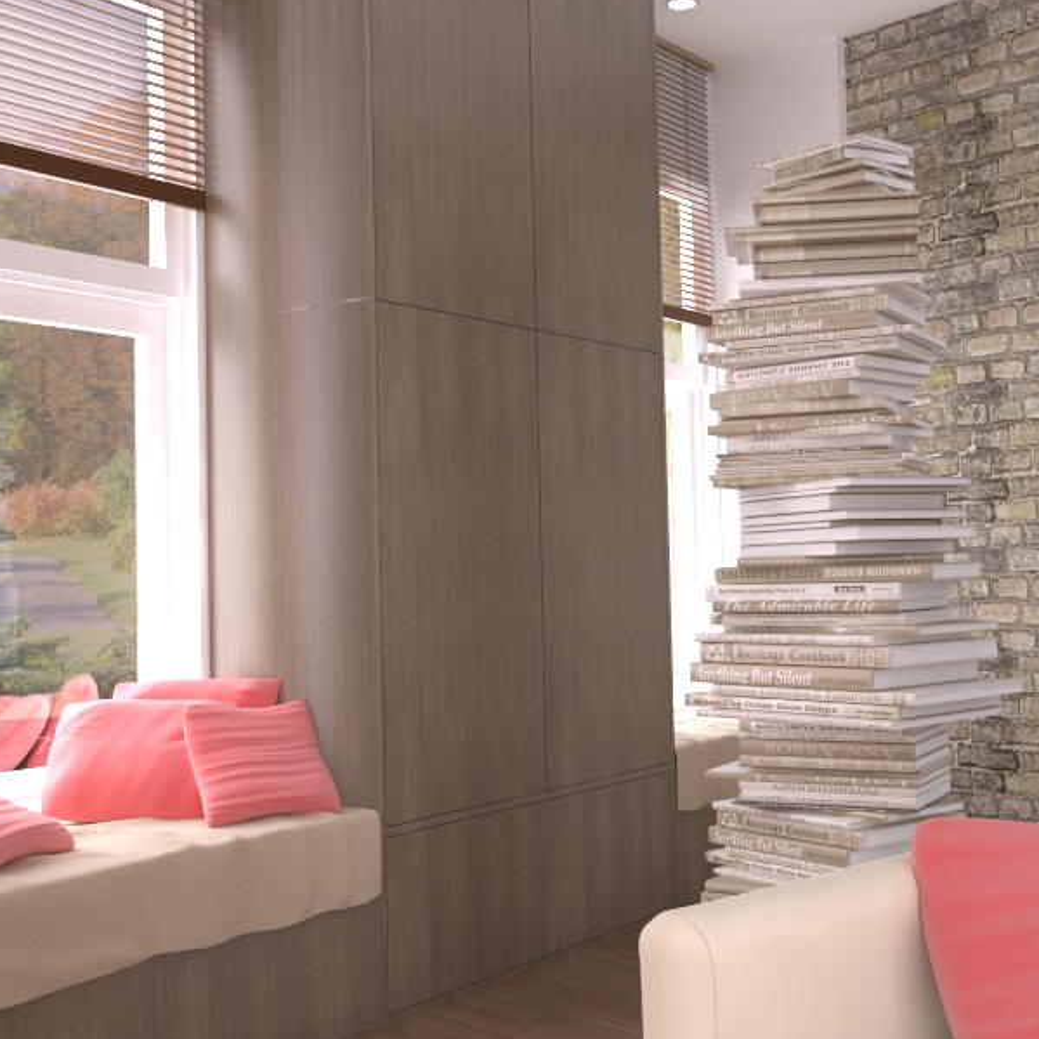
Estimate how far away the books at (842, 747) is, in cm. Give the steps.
Edge pixels: (739, 750), (947, 743)
Actual size ≈ 47.0 cm
Apparent size = √((947 − 739)² + (750 − 743)²) = 208 px
Focal length ≈ 1540 px
Depth = focal length × actual size / apparent size = 1540 × 47.0 / 208 = 348.0 cm
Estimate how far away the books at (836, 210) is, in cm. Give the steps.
Edge pixels: (754, 211), (919, 206)
Actual size ≈ 38.3 cm
Apparent size = √((919 − 754)² + (211 − 206)²) = 165 px
Depth = focal length × actual size / apparent size = 1540 × 38.3 / 165 = 357.5 cm
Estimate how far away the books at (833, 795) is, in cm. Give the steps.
Edge pixels: (739, 796), (949, 792)
Actual size ≈ 47.6 cm
Apparent size = √((949 − 739)² + (796 − 792)²) = 210 px
Depth = focal length × actual size / apparent size = 1540 × 47.6 / 210 = 349.1 cm
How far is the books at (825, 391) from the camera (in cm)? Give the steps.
Edge pixels: (710, 396), (915, 388)
Actual size ≈ 48.2 cm
Apparent size = √((915 − 710)² + (396 − 388)²) = 205 px
Depth = focal length × actual size / apparent size = 1540 × 48.2 / 205 = 362.1 cm
